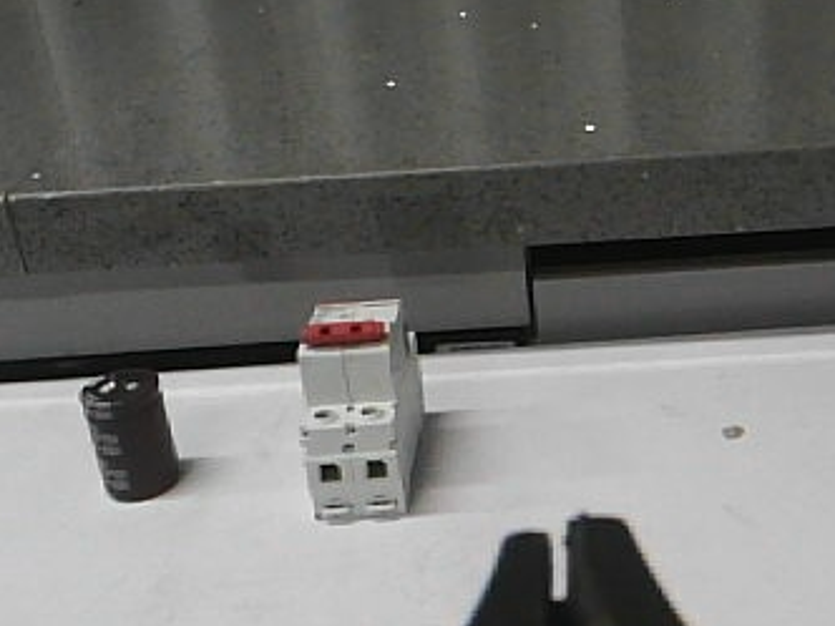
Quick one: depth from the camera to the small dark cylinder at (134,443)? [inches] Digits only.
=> 19.2
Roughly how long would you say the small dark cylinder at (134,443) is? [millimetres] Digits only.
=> 52
